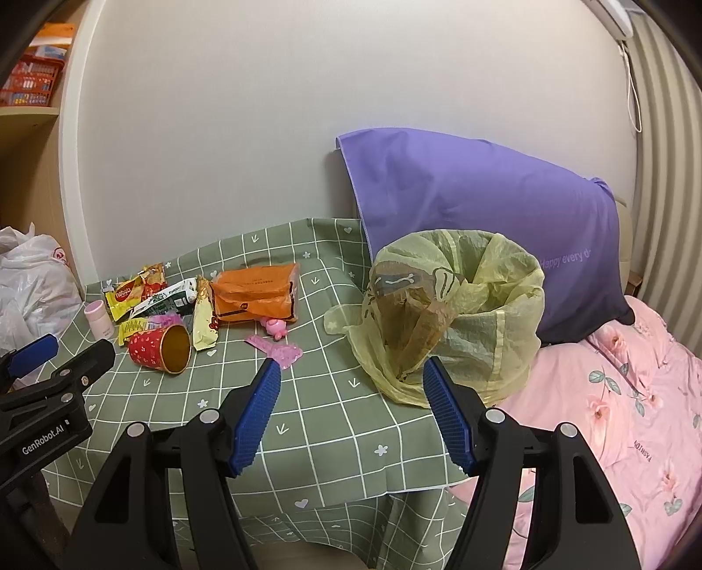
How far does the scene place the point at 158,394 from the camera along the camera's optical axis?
27.6 cm

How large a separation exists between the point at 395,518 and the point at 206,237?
584mm

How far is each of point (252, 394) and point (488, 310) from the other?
0.317 meters

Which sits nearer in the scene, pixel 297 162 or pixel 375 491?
pixel 375 491

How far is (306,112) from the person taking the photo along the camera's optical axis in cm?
42.8

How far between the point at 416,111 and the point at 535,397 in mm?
637

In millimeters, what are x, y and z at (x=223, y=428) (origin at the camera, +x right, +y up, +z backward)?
(-39, -41, -71)

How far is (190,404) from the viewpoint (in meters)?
0.273

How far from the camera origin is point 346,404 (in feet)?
0.942

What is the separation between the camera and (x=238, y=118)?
0.401 metres

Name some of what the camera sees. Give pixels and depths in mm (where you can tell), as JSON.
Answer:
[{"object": "pink floral bedspread", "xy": [614, 417]}, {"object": "cup", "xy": [160, 349], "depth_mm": 280}, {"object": "bin", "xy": [456, 316], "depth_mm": 233}, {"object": "purple pillow", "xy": [483, 219], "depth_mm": 454}]

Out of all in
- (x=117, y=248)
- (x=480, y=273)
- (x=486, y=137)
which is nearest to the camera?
(x=480, y=273)

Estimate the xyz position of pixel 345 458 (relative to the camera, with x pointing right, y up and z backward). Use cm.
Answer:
(-0.4, -16.5, -23.8)

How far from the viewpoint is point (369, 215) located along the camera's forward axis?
18.01 inches

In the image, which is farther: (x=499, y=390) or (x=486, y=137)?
(x=486, y=137)

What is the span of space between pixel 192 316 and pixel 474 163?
603 mm

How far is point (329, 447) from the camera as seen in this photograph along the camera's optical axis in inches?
9.42

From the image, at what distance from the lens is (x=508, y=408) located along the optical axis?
399mm
